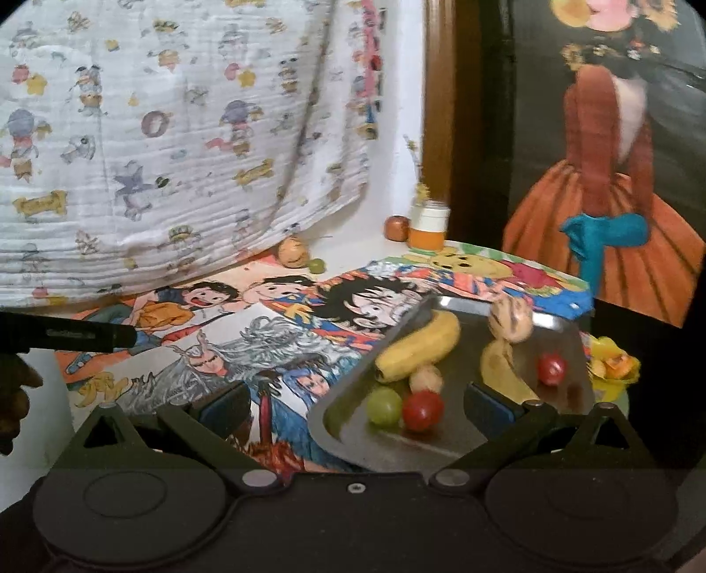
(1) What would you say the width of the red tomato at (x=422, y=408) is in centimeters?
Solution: approx. 3.0 centimetres
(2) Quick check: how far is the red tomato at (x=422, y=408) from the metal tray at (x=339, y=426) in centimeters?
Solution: approx. 5.9 centimetres
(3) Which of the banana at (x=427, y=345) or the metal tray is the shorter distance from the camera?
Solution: the metal tray
